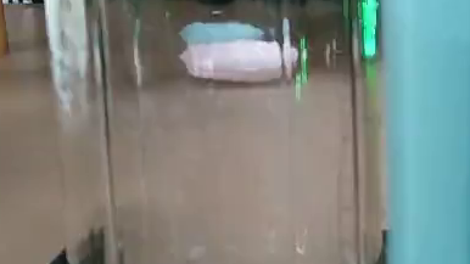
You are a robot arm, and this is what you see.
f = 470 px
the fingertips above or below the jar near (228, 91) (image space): Below.
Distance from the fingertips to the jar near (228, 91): 3 inches.
